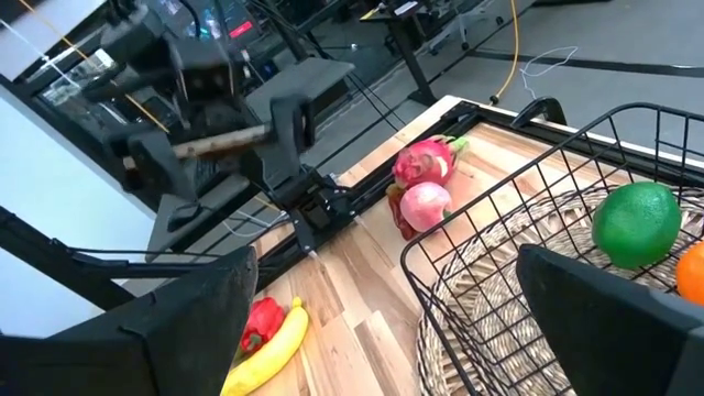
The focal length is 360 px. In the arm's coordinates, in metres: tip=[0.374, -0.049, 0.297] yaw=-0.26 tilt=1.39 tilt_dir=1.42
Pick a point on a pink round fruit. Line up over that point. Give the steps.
Pink round fruit: at (426, 206)
Where the gripper would land: below the picture
Error right in the picture ≈ -0.037 m
Error up in the picture ≈ 0.346 m
Picture right, in the arm's axes = (cos(yaw), sin(yaw)) = (cos(-0.26), sin(-0.26)) = (0.966, -0.257)
Picture up, in the arm's axes = (-sin(yaw), cos(yaw)) = (0.257, 0.966)
Move = error right × picture right + error up × picture up = -0.037 × (0.966, -0.257) + 0.346 × (0.257, 0.966) = (0.053, 0.344) m
Target = tip + move = (0.374, -0.049) + (0.053, 0.344) = (0.427, 0.295) m
Distance to move = √(0.053² + 0.344²) = 0.348 m
Lined up before the move (within 0.02 m)? 0.348 ≥ 0.02, so no
